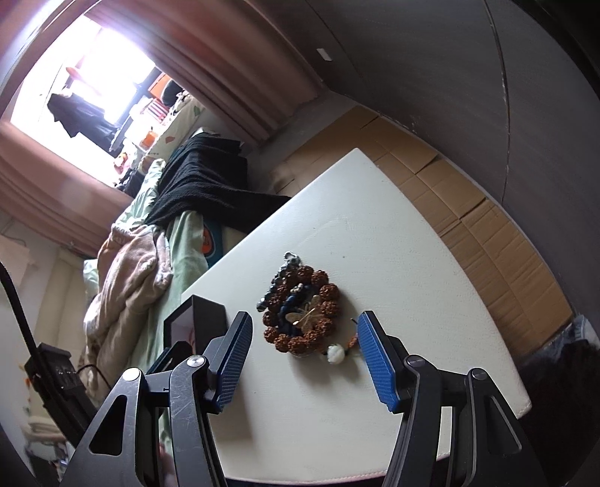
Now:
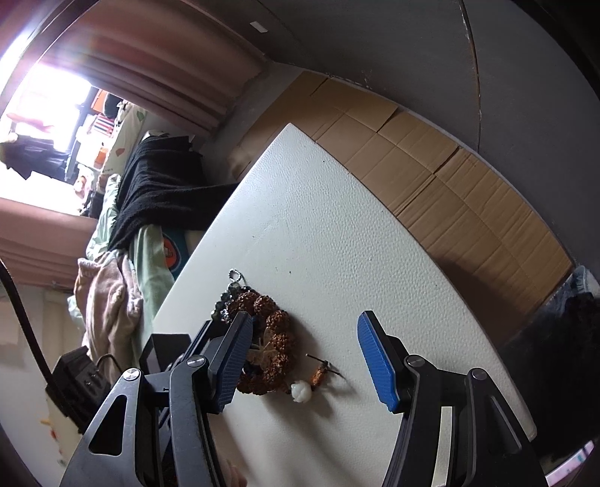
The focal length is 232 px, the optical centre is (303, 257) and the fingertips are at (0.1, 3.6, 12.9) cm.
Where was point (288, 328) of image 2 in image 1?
[337, 297]
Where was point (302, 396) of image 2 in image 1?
[336, 357]
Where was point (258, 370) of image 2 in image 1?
[299, 332]
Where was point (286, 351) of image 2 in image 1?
[331, 316]
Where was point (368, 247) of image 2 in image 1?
[415, 253]
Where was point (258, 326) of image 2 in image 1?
[307, 295]
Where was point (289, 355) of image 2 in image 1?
[333, 320]
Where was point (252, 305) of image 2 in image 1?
[310, 276]
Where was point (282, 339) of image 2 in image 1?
[331, 305]
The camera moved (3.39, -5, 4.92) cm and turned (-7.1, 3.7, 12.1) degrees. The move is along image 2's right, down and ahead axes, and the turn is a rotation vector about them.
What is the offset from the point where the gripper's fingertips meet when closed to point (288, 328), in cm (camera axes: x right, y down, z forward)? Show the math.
Match in image 1: (337, 297)
Lens distortion: small
With the camera's turn undone = (337, 297) rotated by (7.1, -3.7, -12.1) degrees = (326, 262)
Disparity in y = 262 - 328 = -66 px
Pixels from centre = 262 - 257 = 5 px
Depth = (focal length * move down - pixels from centre * move ahead) / disparity = (232 * (-5) - 5 * 4.92) / (-66) = (-1160 - 24.6) / (-66) = -1184.6 / (-66) = 17.9 cm
Right of the camera ~ -1.2 cm
Down from the camera ~ 5.7 cm
From the fingertips = (right, down, depth) - fingertips = (-1.2, 5.7, 17.9) - (0.1, 3.6, 12.9) = (-1.3, 2.1, 5.0) cm
If I closed now, would that point be between the fingertips? no
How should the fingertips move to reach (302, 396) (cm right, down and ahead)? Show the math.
Match in image 1: (336, 357)
Lens distortion: too large to triangulate
Estimated depth ~ 15.4 cm
Right of the camera ~ 0.0 cm
Down from the camera ~ 10.6 cm
From the fingertips = (right, down, depth) - fingertips = (0.0, 10.6, 15.4) - (0.1, 3.6, 12.9) = (-0.1, 7.0, 2.5) cm
If I closed now, would that point be between the fingertips? no
